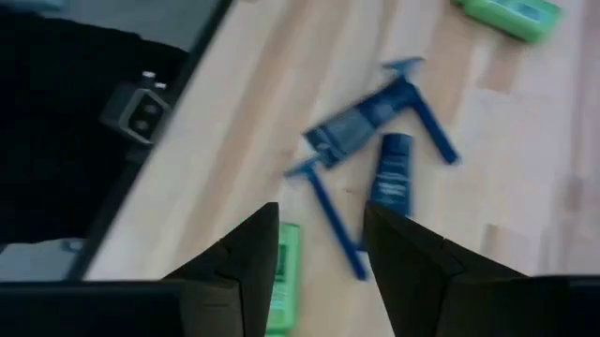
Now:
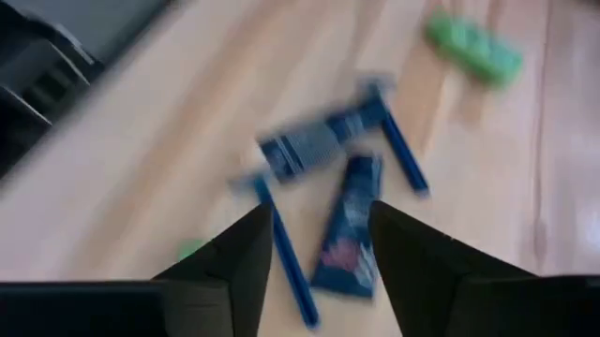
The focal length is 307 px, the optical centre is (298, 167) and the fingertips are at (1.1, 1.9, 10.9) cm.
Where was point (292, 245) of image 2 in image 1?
[341, 217]
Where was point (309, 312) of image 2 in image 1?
[358, 267]
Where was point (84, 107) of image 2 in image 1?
[168, 124]
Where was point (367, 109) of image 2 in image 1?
[395, 94]
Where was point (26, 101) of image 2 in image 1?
[132, 132]
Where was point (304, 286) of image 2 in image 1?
[352, 249]
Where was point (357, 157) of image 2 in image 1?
[388, 140]
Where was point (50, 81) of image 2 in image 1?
[143, 114]
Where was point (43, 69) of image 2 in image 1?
[137, 106]
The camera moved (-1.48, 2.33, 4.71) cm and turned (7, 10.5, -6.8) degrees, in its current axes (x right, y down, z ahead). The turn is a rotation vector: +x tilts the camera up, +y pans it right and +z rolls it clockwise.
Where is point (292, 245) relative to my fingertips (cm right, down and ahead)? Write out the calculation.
Same point in image 1: (341, 217)
Lens distortion: small
With the camera's turn undone = (341, 217) rotated by (-7, -10.5, 6.8) degrees = (276, 258)
Shift in x = 276 - 292 = -16 px
Pixels from centre = 276 - 298 = -22 px
Depth = (focal length · move right - pixels from centre · move ahead) / shift = (307 · (-1.48) - (-22) · 4.71) / (-16) = (-454.36 - (-103.62)) / (-16) = -350.74 / (-16) = 21.9 cm
Right of the camera = (x - centre x) · depth / focal length = (292 - 298) · 21.9 / 307 = -0.4 cm
Down from the camera = (y - centre y) · depth / focal length = (245 - 167) · 21.9 / 307 = 5.6 cm
Offset = (right, down, depth) - fingertips = (-0.4, 5.6, 21.9) - (1.1, 1.9, 10.9) = (-1.5, 3.7, 11.0) cm
Is that point where the fingertips would close? no
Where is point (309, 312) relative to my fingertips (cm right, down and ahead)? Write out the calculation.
Same point in image 1: (358, 267)
Lens distortion: small
With the camera's turn undone = (358, 267) rotated by (-7, -10.5, 6.8) degrees = (288, 312)
Shift in x = 288 - 309 = -21 px
Pixels from centre = 288 - 298 = -10 px
Depth = (focal length · move right - pixels from centre · move ahead) / shift = (307 · (-1.48) - (-10) · 4.71) / (-21) = (-454.36 - (-47.1)) / (-21) = -407.26 / (-21) = 19.4 cm
Right of the camera = (x - centre x) · depth / focal length = (309 - 298) · 19.4 / 307 = 0.7 cm
Down from the camera = (y - centre y) · depth / focal length = (312 - 167) · 19.4 / 307 = 9.2 cm
Offset = (right, down, depth) - fingertips = (0.7, 9.2, 19.4) - (1.1, 1.9, 10.9) = (-0.4, 7.3, 8.5) cm
Is that point where the fingertips would close? no
